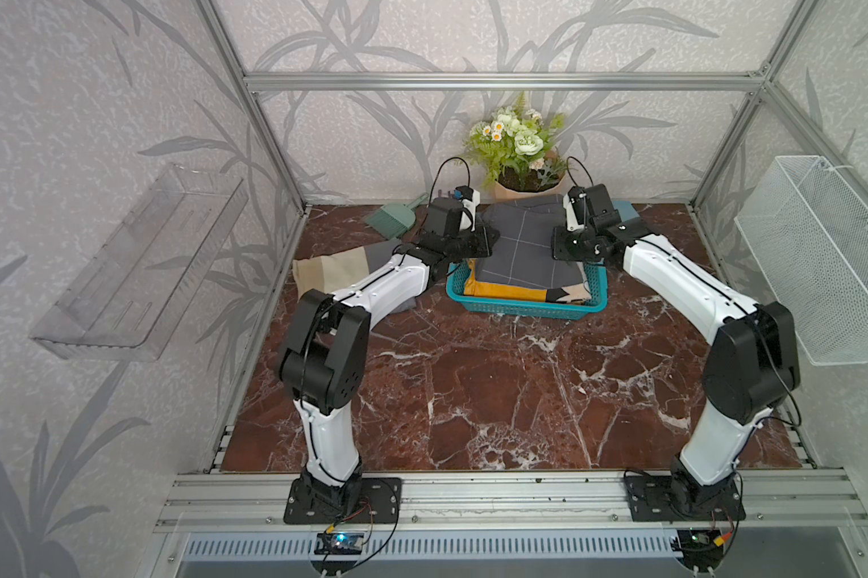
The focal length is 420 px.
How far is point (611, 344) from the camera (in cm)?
95.5
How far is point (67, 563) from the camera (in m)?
0.584
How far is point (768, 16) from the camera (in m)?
0.877
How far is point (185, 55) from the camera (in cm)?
80.6
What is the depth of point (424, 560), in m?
0.700
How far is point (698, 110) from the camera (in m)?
1.051
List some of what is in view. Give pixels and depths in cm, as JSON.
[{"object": "green toy dustpan", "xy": [391, 221], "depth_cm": 118.7}, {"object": "aluminium front rail", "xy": [190, 501], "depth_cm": 76.8}]
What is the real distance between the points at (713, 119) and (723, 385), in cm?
80.9
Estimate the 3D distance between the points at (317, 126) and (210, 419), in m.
0.714
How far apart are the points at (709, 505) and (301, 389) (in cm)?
67.6
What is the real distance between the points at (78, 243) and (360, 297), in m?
0.423
